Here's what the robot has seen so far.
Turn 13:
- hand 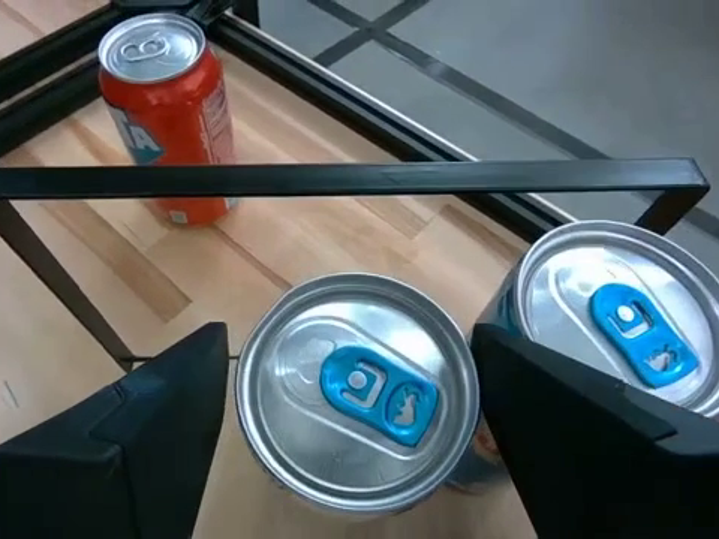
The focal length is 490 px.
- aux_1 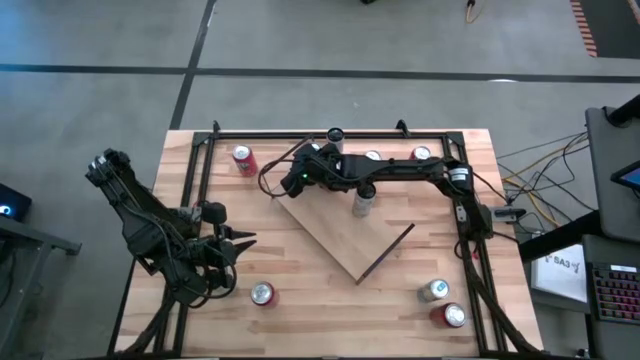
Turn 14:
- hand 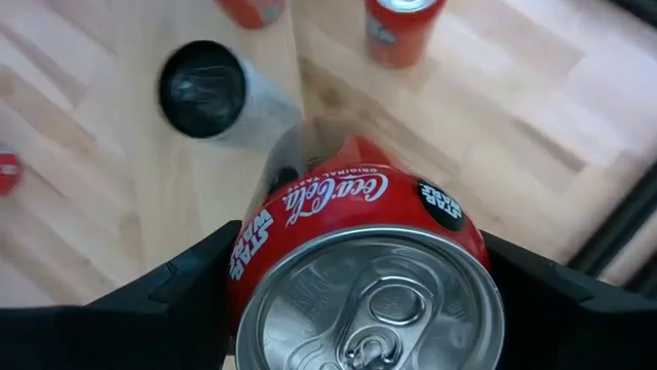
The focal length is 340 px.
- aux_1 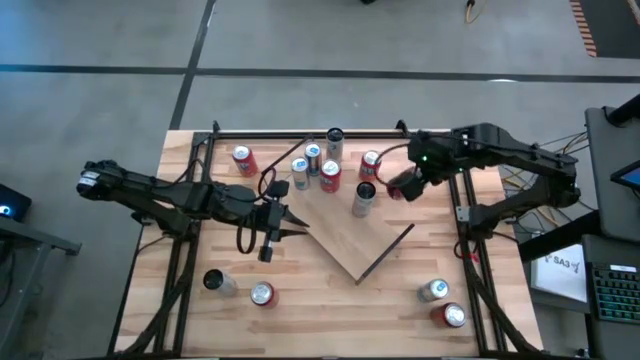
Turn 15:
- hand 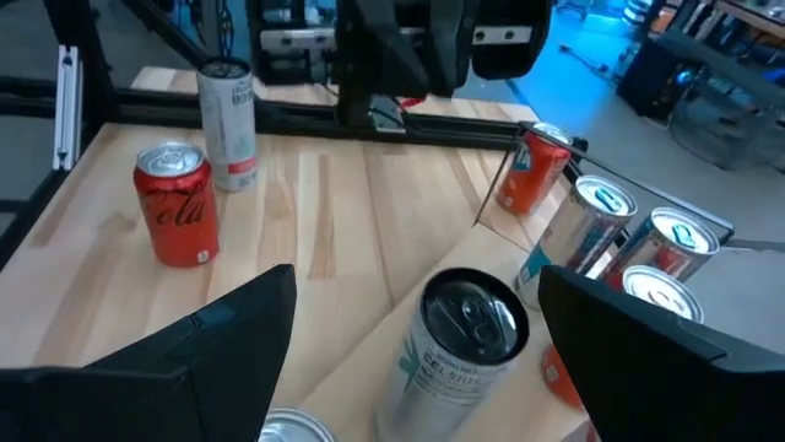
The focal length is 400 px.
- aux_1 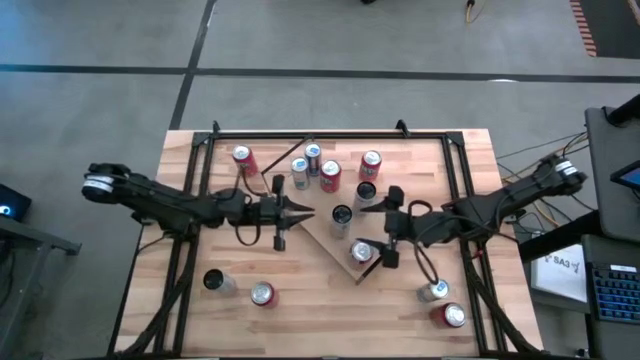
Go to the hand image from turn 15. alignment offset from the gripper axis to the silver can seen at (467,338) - Right: 2.5 centimetres / down: 6.0 centimetres.
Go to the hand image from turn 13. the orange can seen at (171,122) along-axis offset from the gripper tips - 17.1 centimetres.
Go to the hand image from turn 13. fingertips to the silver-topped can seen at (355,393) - 1.3 centimetres.
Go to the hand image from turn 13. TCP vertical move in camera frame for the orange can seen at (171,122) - Up.
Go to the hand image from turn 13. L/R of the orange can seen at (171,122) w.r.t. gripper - Left.
